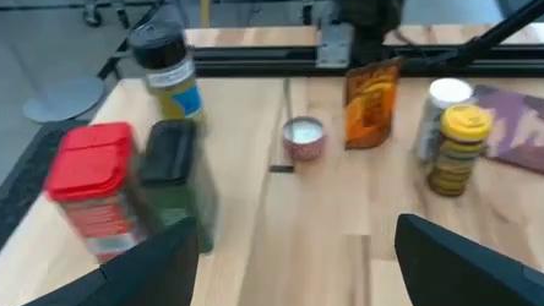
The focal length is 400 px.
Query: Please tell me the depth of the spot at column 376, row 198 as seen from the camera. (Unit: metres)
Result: 0.493 meters
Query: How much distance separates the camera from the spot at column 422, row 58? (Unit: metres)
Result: 0.668 meters
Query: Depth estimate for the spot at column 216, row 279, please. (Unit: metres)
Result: 0.272 meters
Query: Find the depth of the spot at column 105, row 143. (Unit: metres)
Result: 0.261 meters
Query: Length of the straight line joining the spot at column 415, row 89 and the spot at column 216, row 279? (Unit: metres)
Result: 0.499 meters
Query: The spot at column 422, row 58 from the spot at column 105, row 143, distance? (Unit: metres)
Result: 0.564 meters
